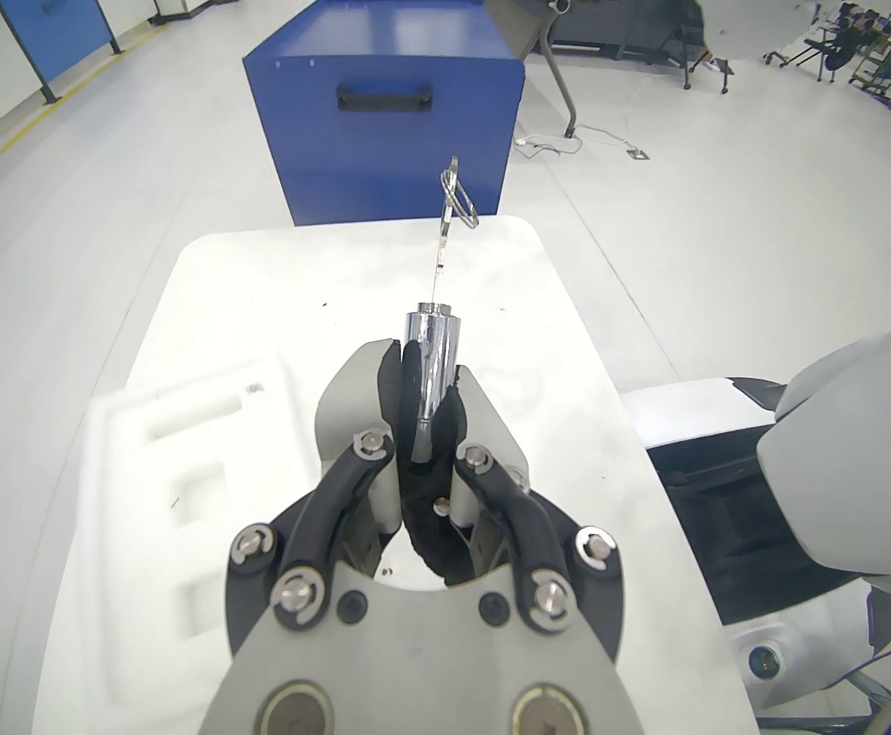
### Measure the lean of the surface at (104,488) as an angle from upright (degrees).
About 80 degrees.

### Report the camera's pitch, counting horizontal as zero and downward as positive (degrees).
About 55 degrees.

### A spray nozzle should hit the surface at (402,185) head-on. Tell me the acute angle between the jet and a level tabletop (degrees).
About 4 degrees.

